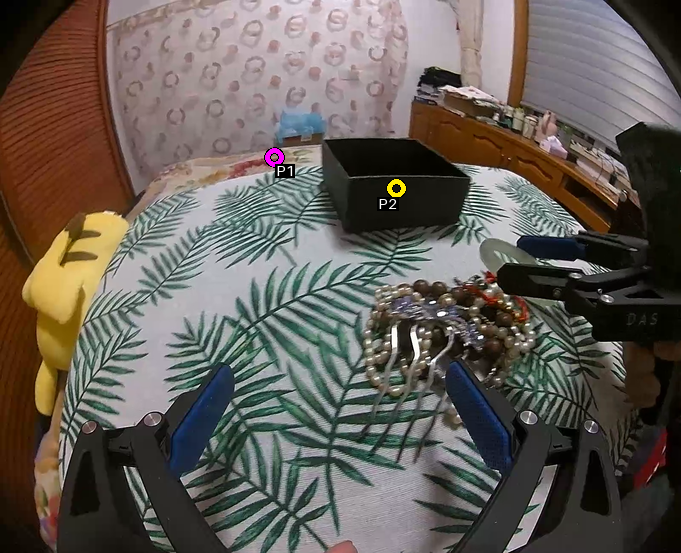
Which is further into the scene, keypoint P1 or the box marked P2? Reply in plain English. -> Between keypoint P1 and the box marked P2, the one lying at greater depth is keypoint P1.
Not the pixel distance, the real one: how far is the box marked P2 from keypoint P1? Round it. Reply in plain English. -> The actual distance between the box marked P2 and keypoint P1 is close to 118 cm.
